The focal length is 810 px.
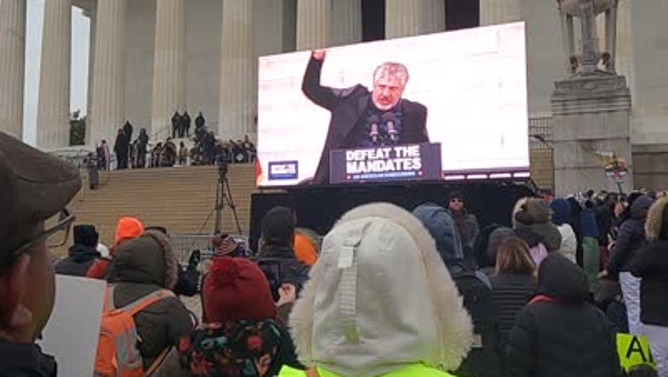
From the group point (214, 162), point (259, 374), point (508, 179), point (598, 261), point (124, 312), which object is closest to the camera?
point (259, 374)

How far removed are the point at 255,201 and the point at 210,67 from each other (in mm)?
23123

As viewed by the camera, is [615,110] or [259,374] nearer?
[259,374]

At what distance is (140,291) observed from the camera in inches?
169

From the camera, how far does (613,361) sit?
427cm

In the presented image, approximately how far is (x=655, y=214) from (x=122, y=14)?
3471 centimetres

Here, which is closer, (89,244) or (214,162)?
(89,244)

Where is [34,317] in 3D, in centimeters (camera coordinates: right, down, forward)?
(-51, 22, 137)

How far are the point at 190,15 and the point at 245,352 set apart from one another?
3791 centimetres

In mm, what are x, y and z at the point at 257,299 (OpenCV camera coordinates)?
(-319, 459, 3375)

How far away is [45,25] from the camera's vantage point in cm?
3871

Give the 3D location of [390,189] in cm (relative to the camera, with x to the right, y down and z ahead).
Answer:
(112, 1, 1616)

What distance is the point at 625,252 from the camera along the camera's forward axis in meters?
7.41

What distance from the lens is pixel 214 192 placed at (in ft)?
79.7

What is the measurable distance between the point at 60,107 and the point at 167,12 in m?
7.41

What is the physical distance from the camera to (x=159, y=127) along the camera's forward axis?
116 feet

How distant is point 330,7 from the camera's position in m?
34.1

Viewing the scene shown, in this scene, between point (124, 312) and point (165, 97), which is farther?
point (165, 97)

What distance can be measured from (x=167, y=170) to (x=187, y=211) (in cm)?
383

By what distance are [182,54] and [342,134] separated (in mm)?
20438

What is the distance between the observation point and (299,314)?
2364mm

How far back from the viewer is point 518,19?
98.9ft

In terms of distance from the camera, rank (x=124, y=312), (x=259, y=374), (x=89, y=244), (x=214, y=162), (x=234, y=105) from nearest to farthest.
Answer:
1. (x=259, y=374)
2. (x=124, y=312)
3. (x=89, y=244)
4. (x=214, y=162)
5. (x=234, y=105)
